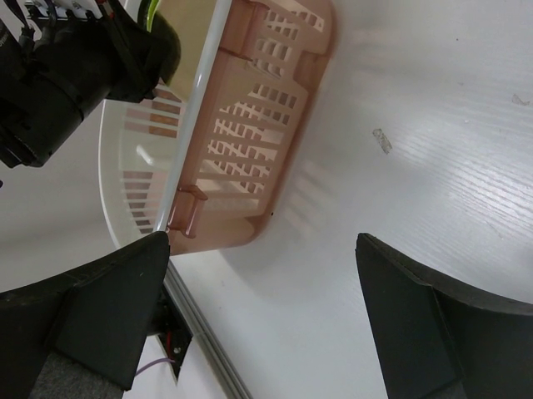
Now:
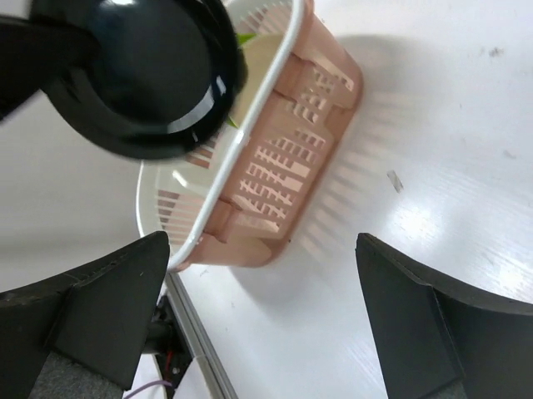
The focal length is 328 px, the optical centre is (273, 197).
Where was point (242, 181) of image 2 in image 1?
[205, 163]
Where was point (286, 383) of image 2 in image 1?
[284, 363]
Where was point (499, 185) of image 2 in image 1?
[507, 141]
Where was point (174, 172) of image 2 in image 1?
[138, 148]
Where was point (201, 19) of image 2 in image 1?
out of view
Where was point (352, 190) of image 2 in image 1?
[334, 154]
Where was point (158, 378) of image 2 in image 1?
[163, 356]
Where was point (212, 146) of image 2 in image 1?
[177, 112]
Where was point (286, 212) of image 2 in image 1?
[264, 186]
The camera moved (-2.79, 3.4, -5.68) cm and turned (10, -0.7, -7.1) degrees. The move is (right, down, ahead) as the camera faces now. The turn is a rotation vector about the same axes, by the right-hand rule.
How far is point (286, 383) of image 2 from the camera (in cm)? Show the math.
Match in image 1: (284, 363)
Lens distortion: small
Corrected for the turn = (284, 363) rotated by (-10, 0.7, 7.1) degrees = (263, 443)
Disparity in y = 443 − 383 = 60 px
Pixels from centre = 443 − 197 = 246 px
Depth = (focal length × move down − pixels from centre × move ahead) ÷ disparity = (328 × 3.4 − 246 × (-5.68)) ÷ 60 = (1115.2 − (-1397.28)) ÷ 60 = 2512.48 ÷ 60 = 41.9 cm
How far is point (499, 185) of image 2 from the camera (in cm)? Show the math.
Match in image 1: (507, 141)
Lens distortion: small
Corrected for the turn = (507, 141) rotated by (-10, 0.7, 7.1) degrees = (513, 228)
Disparity in y = 228 − 185 = 43 px
Pixels from centre = 228 − 197 = 31 px
Depth = (focal length × move down − pixels from centre × move ahead) ÷ disparity = (328 × 3.4 − 31 × (-5.68)) ÷ 43 = (1115.2 − (-176.08)) ÷ 43 = 1291.28 ÷ 43 = 30.0 cm
